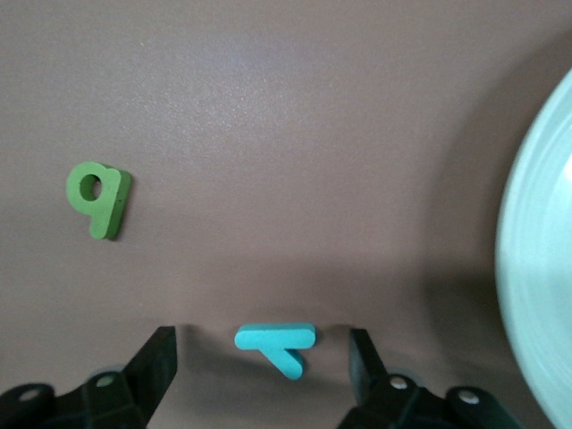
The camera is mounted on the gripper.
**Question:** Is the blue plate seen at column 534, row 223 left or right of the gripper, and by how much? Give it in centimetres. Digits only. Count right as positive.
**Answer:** 10.4

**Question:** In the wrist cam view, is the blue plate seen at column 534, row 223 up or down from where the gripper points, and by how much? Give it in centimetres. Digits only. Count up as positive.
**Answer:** 6.0

